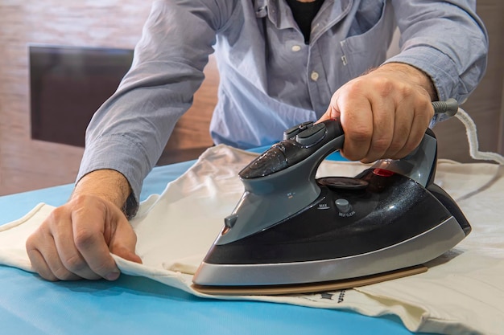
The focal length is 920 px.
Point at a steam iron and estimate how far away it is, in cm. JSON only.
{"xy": [331, 217], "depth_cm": 90.9}
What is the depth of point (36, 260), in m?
0.930
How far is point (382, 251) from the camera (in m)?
0.907
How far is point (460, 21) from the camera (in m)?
1.196
